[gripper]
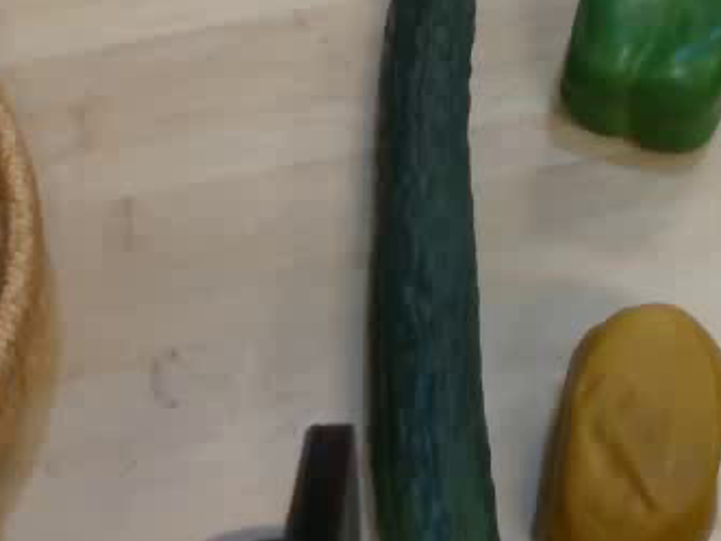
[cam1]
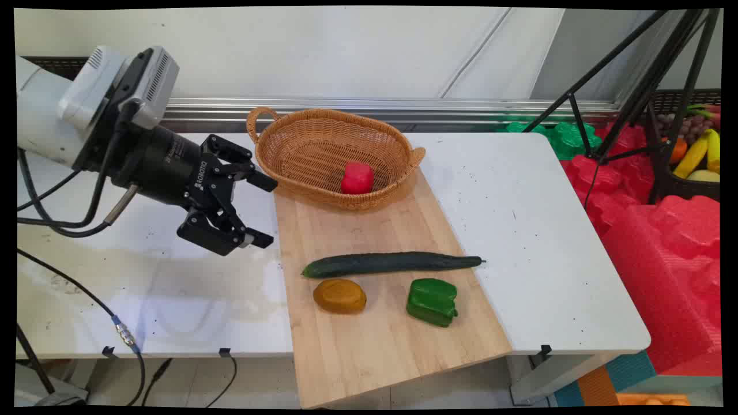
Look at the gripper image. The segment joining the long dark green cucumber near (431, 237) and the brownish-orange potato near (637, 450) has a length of 105 millimeters.
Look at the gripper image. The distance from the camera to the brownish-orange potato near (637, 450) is 392 millimeters.
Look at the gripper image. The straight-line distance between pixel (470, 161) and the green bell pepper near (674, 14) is 100 millimeters.
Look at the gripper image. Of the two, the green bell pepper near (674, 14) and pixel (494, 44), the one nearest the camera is the green bell pepper near (674, 14).
